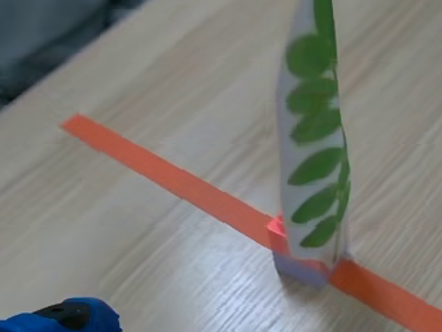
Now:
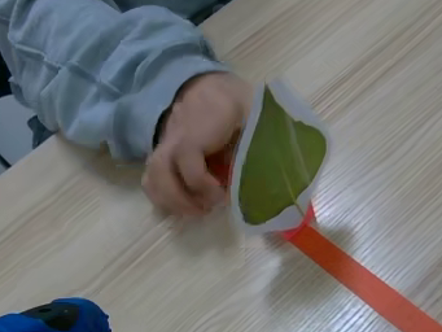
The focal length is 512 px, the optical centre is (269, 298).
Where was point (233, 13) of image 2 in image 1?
[167, 0]
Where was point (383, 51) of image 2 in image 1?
[365, 38]
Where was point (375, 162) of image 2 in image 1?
[392, 166]
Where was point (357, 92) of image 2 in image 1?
[347, 85]
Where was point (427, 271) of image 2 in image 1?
out of view
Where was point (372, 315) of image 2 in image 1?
out of view
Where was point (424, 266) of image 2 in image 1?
out of view
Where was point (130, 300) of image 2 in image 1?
out of view
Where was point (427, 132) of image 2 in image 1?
out of view
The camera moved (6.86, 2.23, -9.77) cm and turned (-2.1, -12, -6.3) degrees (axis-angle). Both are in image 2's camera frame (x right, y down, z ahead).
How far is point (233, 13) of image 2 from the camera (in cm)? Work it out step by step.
Match in image 1: (167, 0)
Lens distortion: too large to triangulate
Depth by eye ≈ 52.1 cm
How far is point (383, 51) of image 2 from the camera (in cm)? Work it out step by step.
Match in image 1: (365, 38)
Lens distortion: small
Without the rotation = (365, 38) rotated by (2.1, 12, 6.3) degrees = (518, 14)
Shift in x = 518 − 383 = 135 px
Pixels from centre = 518 − 269 = 249 px
Depth = (focal length × move right − pixels from centre × move ahead) ÷ shift = (512 × 6.86 − 249 × (-9.77)) ÷ 135 = (3512.32 − (-2432.73)) ÷ 135 = 5945.05 ÷ 135 = 44.0 cm
